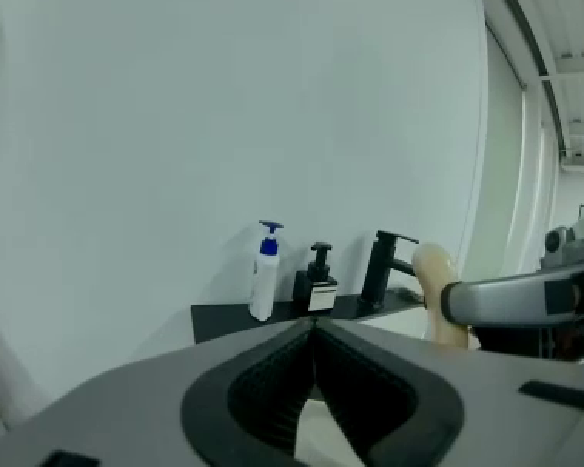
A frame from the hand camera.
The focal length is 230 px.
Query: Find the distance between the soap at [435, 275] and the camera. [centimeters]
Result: Close to 13 cm.
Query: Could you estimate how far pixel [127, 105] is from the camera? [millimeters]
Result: It's about 289 mm away.
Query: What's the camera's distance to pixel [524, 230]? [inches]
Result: 65 in, roughly.
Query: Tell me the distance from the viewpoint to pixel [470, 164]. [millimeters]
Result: The camera is 745 mm from pixel [470, 164].
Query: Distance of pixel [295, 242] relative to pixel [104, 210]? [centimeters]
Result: They're about 35 cm apart.
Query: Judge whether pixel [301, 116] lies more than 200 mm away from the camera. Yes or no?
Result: Yes.
